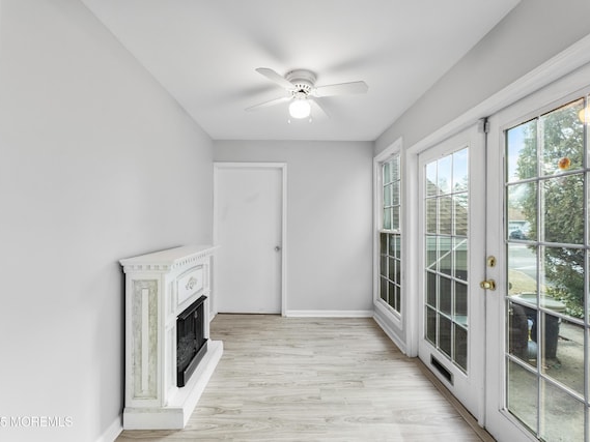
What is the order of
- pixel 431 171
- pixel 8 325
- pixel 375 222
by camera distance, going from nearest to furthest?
pixel 8 325 → pixel 431 171 → pixel 375 222

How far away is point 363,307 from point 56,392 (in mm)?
3545

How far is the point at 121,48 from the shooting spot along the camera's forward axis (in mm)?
2022

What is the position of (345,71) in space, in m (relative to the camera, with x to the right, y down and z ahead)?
(0.37, -1.10, 2.36)

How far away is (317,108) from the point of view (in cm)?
313

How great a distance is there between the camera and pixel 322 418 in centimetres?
214

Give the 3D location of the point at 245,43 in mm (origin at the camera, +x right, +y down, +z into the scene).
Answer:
(-306, -1097, 2001)

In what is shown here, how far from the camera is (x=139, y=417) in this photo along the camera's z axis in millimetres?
2034

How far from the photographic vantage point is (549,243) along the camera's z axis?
1535 millimetres

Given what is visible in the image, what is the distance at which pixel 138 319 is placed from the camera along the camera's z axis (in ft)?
6.71

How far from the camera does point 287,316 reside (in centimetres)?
433

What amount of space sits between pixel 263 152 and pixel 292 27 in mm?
2572

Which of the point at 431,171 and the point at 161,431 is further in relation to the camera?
the point at 431,171

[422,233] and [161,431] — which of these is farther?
[422,233]

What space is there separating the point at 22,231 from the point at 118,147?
0.87 m

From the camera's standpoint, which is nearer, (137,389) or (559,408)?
(559,408)

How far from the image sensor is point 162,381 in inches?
80.4

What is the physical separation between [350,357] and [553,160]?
7.62 ft

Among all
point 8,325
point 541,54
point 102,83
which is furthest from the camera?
point 102,83

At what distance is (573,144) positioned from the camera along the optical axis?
55.5 inches

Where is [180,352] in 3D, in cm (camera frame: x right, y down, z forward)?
(-84, 97, 239)

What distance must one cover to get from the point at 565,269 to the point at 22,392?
236cm

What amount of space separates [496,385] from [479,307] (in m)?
0.45
